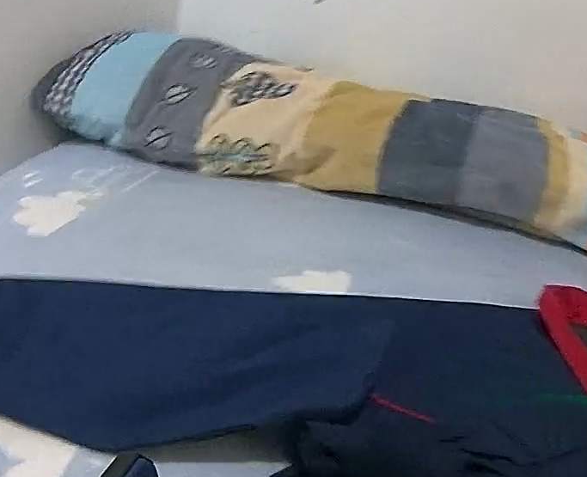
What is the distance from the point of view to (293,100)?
0.785 m

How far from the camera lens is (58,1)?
2.822 ft

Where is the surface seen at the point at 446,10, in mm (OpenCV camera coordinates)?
(327, -531, 1100)

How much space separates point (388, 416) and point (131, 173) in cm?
59.6

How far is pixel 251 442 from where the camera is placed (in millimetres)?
347

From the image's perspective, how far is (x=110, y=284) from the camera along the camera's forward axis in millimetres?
514

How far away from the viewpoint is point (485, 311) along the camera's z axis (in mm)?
508

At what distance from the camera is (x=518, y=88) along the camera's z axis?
1.116 m

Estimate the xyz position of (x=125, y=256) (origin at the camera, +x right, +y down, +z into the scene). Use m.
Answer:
(-0.189, 0.016, 0.573)

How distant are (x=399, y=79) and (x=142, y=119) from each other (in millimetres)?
647

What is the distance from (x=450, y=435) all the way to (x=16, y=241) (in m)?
0.527

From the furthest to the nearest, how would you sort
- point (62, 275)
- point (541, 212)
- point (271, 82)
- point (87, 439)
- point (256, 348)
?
point (271, 82), point (541, 212), point (62, 275), point (256, 348), point (87, 439)

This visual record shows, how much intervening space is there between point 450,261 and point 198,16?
1006 millimetres

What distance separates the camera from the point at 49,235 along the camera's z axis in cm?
60.2

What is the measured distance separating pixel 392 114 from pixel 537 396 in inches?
18.84

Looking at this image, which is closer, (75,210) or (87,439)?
(87,439)

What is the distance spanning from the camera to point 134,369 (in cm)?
40.3

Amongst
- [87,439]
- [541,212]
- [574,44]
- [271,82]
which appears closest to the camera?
[87,439]

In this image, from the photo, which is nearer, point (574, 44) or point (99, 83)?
point (99, 83)

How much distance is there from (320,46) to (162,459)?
1097 mm

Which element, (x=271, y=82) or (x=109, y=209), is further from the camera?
(x=271, y=82)

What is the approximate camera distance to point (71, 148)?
911 millimetres

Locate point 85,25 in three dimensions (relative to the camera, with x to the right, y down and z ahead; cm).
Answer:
(-43.3, -43.6, 96.0)
